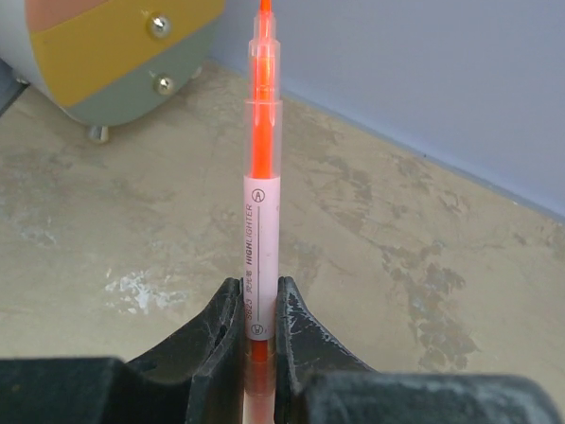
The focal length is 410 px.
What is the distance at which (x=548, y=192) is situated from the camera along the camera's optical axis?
670 millimetres

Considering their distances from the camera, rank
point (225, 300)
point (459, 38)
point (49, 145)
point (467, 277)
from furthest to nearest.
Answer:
point (467, 277), point (459, 38), point (49, 145), point (225, 300)

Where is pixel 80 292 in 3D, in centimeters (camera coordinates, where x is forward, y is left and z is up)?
(39.0, 19.4, -7.8)

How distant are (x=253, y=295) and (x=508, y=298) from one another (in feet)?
1.820

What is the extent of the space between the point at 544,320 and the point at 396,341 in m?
0.249

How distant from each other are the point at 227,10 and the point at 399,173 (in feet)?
1.083

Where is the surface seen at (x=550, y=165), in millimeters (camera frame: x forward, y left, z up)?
(624, -415, 72)

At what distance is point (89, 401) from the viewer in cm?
3.1

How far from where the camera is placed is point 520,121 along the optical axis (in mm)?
574

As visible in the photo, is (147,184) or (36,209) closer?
(36,209)

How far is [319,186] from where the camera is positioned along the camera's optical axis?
1.783 feet

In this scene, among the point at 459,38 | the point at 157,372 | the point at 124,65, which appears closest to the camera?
the point at 157,372

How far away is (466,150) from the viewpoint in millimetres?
641

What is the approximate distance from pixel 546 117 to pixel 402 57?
0.722ft

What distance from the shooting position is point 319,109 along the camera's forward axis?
613 mm

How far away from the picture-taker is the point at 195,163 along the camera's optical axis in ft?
1.638

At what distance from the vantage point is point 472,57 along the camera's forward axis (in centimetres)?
51.6

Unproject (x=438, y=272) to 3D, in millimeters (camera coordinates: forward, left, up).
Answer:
(541, -209, -80)

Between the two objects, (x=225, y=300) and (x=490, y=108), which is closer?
(x=225, y=300)

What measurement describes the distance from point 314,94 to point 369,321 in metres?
0.341

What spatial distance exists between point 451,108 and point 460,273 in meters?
0.235

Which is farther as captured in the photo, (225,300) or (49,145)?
(49,145)

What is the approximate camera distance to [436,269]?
1.777 ft
